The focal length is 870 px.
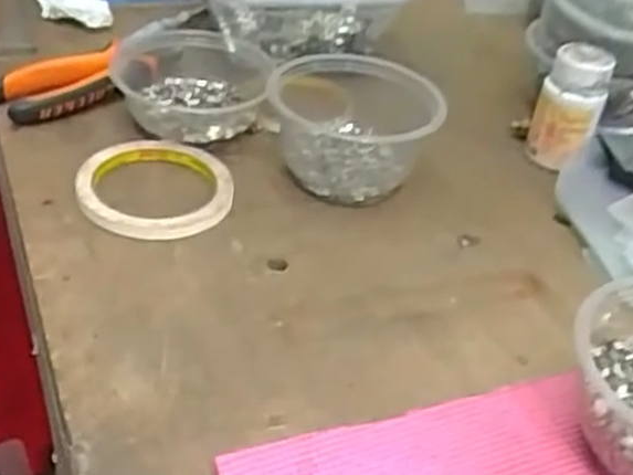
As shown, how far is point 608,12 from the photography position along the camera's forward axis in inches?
25.54

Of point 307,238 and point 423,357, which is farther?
point 307,238

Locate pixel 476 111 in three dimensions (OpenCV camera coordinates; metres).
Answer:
(0.133, -0.105, 0.724)

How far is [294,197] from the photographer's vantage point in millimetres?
574

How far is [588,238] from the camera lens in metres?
0.572

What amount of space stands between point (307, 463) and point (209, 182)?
0.741 feet

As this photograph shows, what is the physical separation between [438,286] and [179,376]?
0.536 feet

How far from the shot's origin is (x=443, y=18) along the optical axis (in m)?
0.920

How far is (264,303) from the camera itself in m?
0.490

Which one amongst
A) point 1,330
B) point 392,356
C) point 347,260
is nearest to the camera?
point 392,356

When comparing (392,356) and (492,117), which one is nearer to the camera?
(392,356)

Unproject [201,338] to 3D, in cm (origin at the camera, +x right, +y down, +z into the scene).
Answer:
(-6.1, 5.4, 46.4)

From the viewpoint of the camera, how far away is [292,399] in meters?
0.437

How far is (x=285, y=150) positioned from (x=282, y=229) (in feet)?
0.242

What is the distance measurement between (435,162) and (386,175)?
0.221 ft

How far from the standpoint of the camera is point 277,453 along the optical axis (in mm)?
397

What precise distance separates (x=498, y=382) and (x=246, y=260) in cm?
16.3

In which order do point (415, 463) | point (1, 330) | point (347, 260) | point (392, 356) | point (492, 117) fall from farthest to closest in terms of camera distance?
point (1, 330) > point (492, 117) > point (347, 260) > point (392, 356) > point (415, 463)

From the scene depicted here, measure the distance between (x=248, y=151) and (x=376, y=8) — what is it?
0.498 feet

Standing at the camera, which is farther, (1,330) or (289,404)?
(1,330)

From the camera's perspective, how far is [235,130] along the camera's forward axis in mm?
592

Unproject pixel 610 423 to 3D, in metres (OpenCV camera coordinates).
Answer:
(0.131, 0.083, 0.390)

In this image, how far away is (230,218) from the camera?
1.794ft
